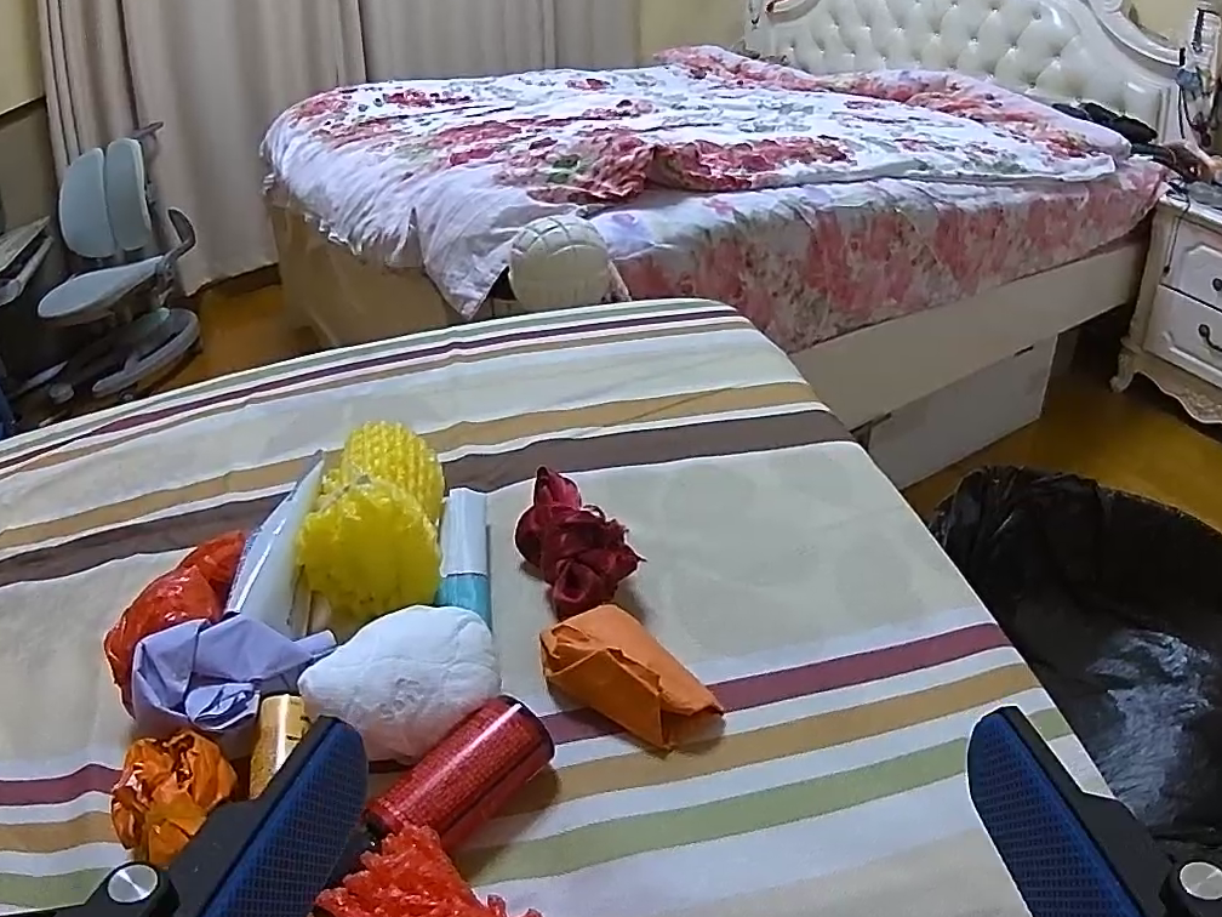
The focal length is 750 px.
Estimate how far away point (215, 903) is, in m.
0.064
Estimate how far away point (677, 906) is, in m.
0.168
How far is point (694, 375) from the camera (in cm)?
39.1
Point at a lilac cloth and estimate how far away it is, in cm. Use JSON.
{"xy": [199, 675], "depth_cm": 18.6}
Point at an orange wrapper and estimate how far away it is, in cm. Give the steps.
Location: (603, 658)
Endpoints: (561, 622), (677, 733)
Size in pixels = √((677 − 561)² + (733 − 622)²) = 161 px
True size ≈ 4.8 cm
Distance = focal length × true size ÷ size in pixels = 750 × 4.8 ÷ 161 = 22.4 cm
